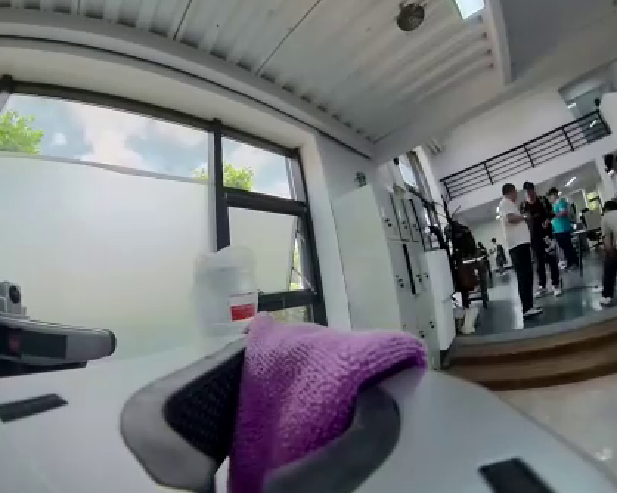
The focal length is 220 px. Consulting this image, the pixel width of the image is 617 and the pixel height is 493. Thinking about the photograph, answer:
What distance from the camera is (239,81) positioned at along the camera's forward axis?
1.401 metres

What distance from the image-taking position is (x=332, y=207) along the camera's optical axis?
6.447 feet

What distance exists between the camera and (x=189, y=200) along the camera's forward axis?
1.388 m

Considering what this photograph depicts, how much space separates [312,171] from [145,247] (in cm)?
162.6

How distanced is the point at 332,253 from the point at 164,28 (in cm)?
218.1

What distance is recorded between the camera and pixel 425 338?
1777 mm

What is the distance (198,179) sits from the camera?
146.5cm

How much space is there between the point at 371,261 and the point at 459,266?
178.8 centimetres

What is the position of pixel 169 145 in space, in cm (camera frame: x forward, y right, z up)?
(133.5, -101.2, 74.4)

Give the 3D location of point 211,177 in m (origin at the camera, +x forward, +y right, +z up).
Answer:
(1.510, -0.716, 0.513)

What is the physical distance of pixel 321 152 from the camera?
2.124 meters

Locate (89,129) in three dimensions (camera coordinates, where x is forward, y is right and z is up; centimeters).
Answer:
(90.9, -140.9, 75.8)

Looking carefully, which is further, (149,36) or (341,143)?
(341,143)

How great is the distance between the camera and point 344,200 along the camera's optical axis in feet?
6.138

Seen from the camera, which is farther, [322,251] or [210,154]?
[322,251]

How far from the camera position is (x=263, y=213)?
1.868 meters

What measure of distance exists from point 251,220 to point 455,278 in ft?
8.416

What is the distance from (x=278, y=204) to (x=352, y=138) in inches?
55.30

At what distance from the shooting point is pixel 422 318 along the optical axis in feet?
5.936

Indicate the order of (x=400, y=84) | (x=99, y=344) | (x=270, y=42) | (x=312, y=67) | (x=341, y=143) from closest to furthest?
(x=99, y=344)
(x=270, y=42)
(x=312, y=67)
(x=400, y=84)
(x=341, y=143)

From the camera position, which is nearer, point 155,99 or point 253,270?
point 253,270

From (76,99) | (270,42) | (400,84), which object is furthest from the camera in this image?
(400,84)

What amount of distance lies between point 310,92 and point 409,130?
4.788 feet
